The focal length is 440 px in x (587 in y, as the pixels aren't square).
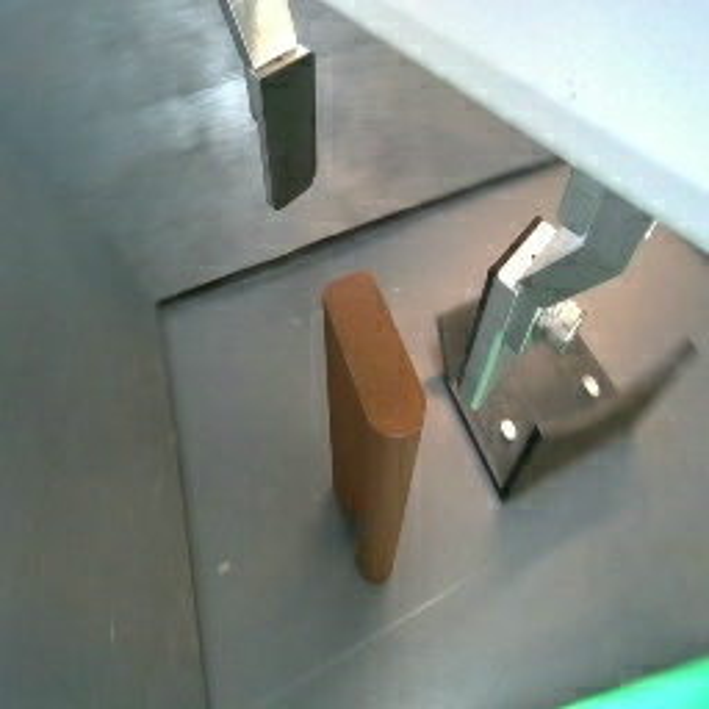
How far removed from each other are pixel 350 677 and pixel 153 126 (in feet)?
1.14

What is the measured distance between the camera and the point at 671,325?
0.37 m

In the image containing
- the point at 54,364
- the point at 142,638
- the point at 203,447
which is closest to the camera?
the point at 142,638

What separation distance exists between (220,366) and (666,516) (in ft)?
1.10

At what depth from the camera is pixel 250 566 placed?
0.925 feet

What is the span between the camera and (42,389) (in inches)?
10.05

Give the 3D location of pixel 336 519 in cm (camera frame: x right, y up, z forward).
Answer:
(-0.7, -8.3, 29.6)

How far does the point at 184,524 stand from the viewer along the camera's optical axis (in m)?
0.29

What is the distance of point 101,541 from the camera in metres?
0.24

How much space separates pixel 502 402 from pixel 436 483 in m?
0.07

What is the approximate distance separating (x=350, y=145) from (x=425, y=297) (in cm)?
12.8

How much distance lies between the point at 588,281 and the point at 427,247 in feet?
1.06

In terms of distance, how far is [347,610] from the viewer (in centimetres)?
27.0

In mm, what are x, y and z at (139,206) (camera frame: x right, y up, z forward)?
(-173, 95, 361)

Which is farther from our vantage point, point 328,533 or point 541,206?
point 541,206

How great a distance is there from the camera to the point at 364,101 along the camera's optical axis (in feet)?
1.32

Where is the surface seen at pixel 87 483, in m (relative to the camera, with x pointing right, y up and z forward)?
(-0.150, -0.055, 0.249)

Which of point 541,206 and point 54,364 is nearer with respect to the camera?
point 54,364

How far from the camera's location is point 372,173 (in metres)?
0.41

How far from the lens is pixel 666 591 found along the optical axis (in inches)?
10.81

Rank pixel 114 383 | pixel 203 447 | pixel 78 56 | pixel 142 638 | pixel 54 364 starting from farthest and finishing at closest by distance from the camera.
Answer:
1. pixel 78 56
2. pixel 203 447
3. pixel 114 383
4. pixel 54 364
5. pixel 142 638

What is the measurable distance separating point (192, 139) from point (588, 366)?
35.5 centimetres
